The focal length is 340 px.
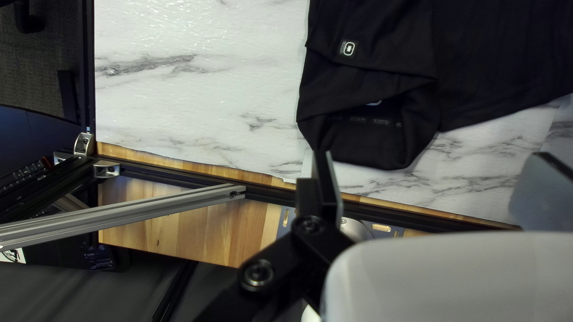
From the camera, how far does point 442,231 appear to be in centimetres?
50.4

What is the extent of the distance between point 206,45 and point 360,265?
1.404 ft

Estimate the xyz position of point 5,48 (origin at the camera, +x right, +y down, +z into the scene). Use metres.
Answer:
(-1.145, -0.459, 1.372)

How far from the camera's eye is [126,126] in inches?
19.28

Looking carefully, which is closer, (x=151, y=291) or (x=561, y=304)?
(x=561, y=304)

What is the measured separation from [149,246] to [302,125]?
33.0cm

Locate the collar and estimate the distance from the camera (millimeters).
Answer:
[374, 139], 466 millimeters

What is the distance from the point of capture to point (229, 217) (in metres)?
0.536

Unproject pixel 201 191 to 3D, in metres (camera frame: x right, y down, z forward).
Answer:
(-0.115, 0.040, 0.460)

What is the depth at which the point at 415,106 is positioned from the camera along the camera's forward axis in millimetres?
430

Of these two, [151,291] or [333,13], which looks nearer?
[333,13]

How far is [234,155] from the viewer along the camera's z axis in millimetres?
495

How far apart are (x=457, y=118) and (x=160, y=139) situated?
409mm

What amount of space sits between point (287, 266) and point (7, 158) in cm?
88.8

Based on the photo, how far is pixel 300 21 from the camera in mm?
430

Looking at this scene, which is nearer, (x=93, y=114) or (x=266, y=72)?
(x=266, y=72)

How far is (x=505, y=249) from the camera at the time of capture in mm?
77

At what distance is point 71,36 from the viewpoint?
1334 millimetres
